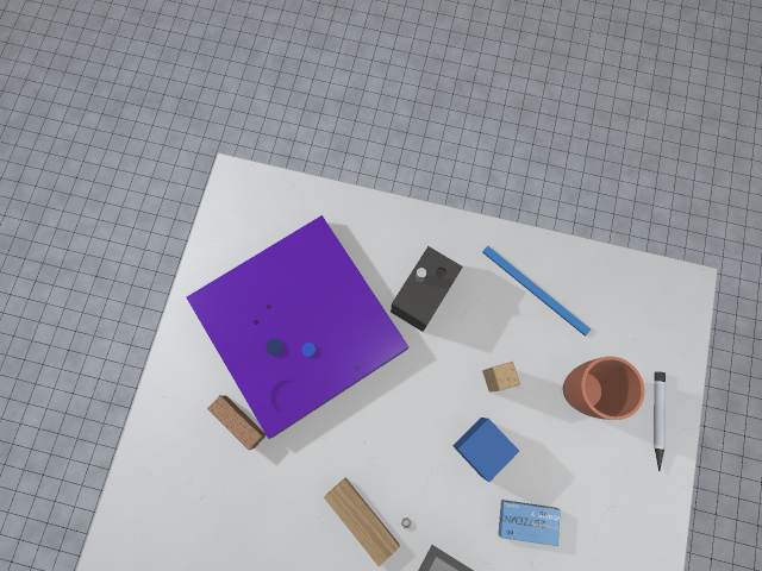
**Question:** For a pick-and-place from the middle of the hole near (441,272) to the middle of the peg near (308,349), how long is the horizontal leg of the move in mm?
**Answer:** 166

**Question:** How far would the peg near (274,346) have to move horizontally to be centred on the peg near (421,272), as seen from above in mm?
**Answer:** 175

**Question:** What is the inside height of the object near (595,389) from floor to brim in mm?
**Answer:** 79

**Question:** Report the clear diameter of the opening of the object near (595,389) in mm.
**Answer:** 55

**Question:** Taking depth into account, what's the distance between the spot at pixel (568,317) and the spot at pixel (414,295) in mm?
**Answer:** 189

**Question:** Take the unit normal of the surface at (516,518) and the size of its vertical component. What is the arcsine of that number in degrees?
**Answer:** 90

